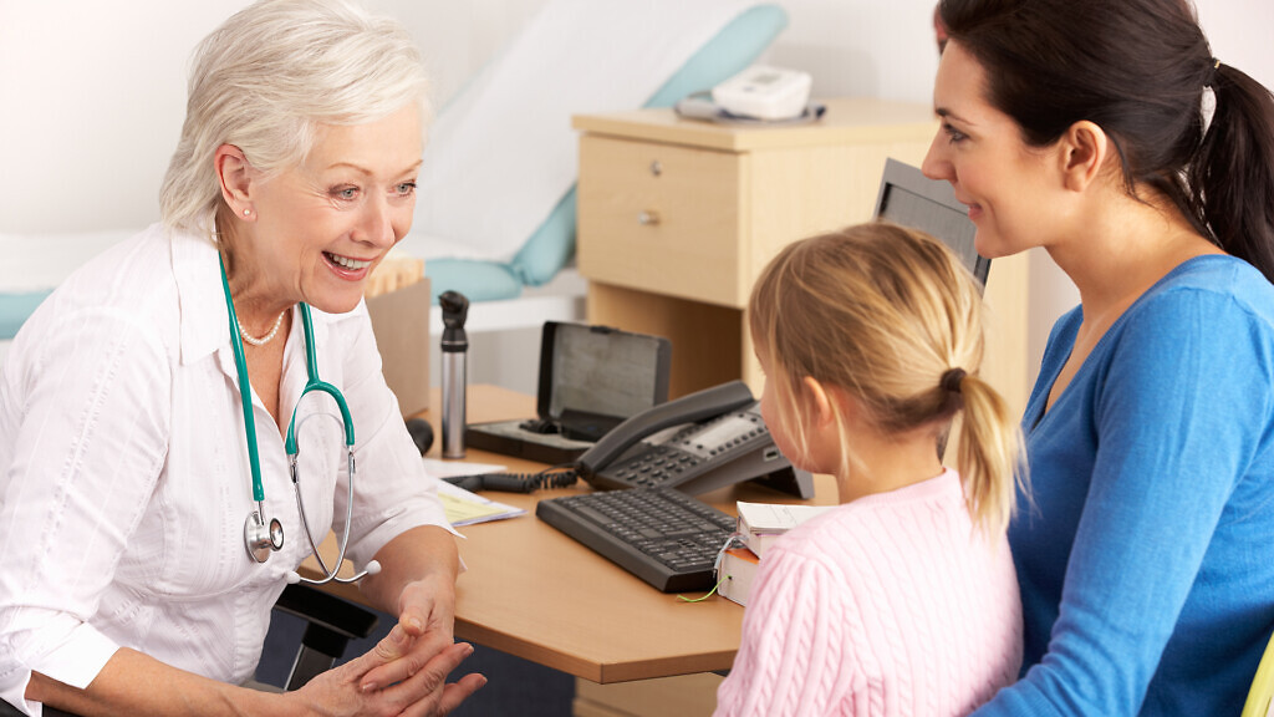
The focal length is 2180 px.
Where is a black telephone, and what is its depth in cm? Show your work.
Position in the image: (693, 447)
Opposite edges: (576, 462), (805, 472)
Span in the image = sqrt((805 - 576)**2 + (472 - 462)**2) = 229 px
Real span ~ 21.2 cm
Depth = focal length * real span / span in the image = 2180 * 21.2 / 229 = 201.8 cm
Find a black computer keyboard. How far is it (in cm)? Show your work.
Position in the image: (645, 533)
Opposite edges: (538, 506), (717, 552)
Span in the image = sqrt((717 - 538)**2 + (552 - 506)**2) = 185 px
Real span ~ 15.5 cm
Depth = focal length * real span / span in the image = 2180 * 15.5 / 185 = 182.6 cm
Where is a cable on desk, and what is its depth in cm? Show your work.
Position in the image: (518, 479)
Opposite edges: (442, 478), (577, 477)
Span in the image = sqrt((577 - 442)**2 + (478 - 477)**2) = 135 px
Real span ~ 12.6 cm
Depth = focal length * real span / span in the image = 2180 * 12.6 / 135 = 203.5 cm
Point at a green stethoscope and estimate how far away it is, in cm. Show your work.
Position in the image: (255, 519)
Opposite edges: (224, 262), (311, 583)
Span in the image = sqrt((311 - 224)**2 + (583 - 262)**2) = 333 px
Real span ~ 26.2 cm
Depth = focal length * real span / span in the image = 2180 * 26.2 / 333 = 171.5 cm
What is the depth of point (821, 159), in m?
2.803
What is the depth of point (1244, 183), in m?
1.618
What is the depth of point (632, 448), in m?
2.043
